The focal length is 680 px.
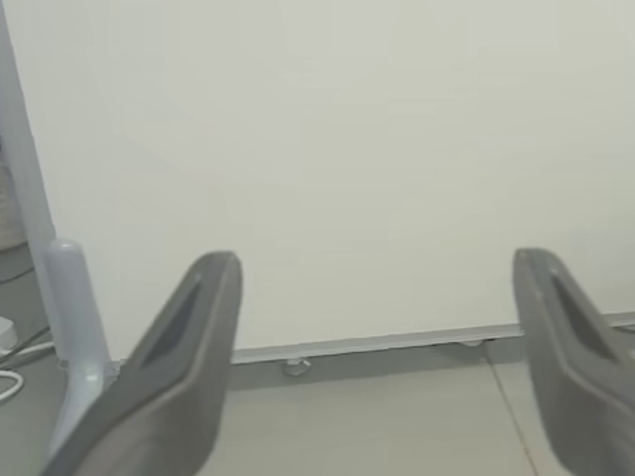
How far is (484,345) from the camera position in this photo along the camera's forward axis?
942mm

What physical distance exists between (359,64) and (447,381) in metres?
0.437

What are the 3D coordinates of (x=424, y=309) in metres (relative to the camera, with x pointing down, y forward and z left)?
(0.087, 0.826, -0.133)

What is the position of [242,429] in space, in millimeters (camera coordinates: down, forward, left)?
(229, 837, 87)

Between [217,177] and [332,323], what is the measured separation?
0.230 meters

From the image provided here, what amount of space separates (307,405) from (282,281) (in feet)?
0.590

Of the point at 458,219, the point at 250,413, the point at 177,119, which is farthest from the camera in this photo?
the point at 250,413

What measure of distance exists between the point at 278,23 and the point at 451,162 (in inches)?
9.24

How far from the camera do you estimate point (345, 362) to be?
0.938 meters

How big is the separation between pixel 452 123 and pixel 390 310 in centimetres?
24.4

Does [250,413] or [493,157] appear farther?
[250,413]

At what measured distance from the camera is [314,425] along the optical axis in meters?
0.837

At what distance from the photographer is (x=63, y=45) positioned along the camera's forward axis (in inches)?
25.59

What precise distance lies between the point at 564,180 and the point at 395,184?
19.6 cm

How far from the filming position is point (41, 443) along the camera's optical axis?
0.845m

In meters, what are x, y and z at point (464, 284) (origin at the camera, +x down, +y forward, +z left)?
(0.056, 0.814, -0.178)

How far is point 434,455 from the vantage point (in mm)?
776

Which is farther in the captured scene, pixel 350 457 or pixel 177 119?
pixel 350 457

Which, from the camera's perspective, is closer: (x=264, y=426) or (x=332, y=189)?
(x=332, y=189)

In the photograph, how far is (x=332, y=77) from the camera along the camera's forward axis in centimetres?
68.0

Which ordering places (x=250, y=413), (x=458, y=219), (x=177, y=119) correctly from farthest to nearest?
(x=250, y=413) > (x=458, y=219) > (x=177, y=119)

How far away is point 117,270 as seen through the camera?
772 millimetres

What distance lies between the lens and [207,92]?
68.0 centimetres
